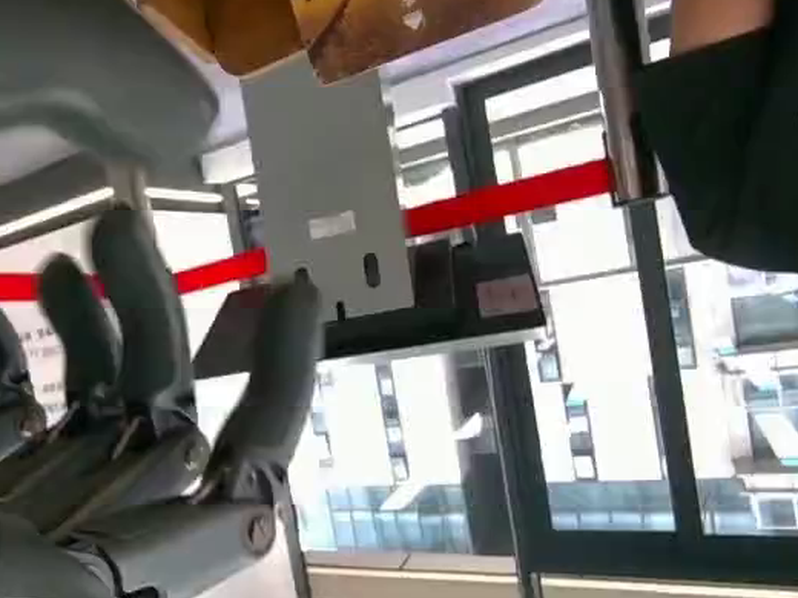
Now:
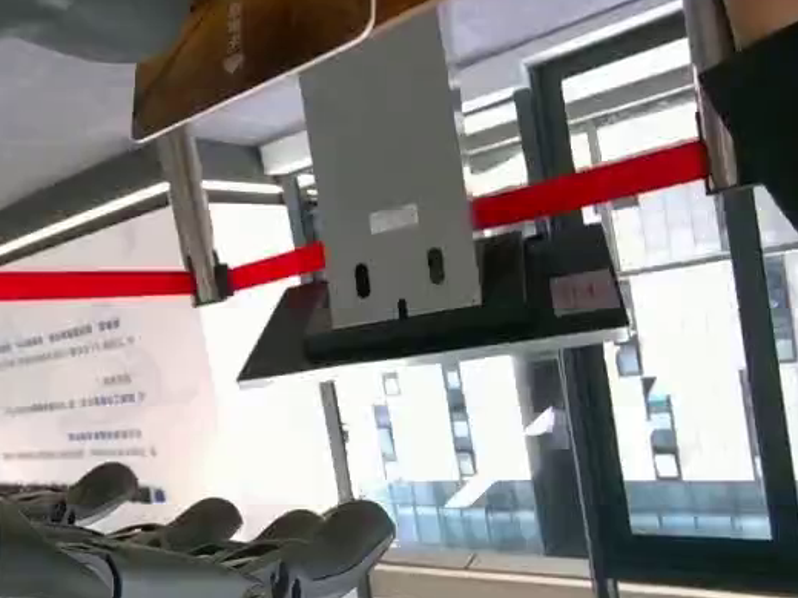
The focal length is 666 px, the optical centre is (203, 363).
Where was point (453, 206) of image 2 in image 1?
[387, 213]
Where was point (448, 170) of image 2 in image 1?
[383, 180]
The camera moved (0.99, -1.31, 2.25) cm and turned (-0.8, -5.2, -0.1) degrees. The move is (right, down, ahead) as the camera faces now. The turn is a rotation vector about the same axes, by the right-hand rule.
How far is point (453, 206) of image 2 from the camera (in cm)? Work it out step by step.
Same point in image 1: (387, 213)
Lens distortion: small
Corrected for the turn = (387, 213) rotated by (0.8, 5.2, 0.1) degrees = (455, 199)
Disparity in y = 199 - 206 = -7 px, too small to triangulate
Depth by eye ≈ 86.8 cm
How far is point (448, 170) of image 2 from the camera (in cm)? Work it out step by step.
Same point in image 1: (383, 180)
Lens distortion: small
Corrected for the turn = (383, 180) rotated by (0.8, 5.2, 0.1) degrees = (451, 165)
Disparity in y = 165 - 170 = -5 px, too small to triangulate
Depth by eye ≈ 86.8 cm
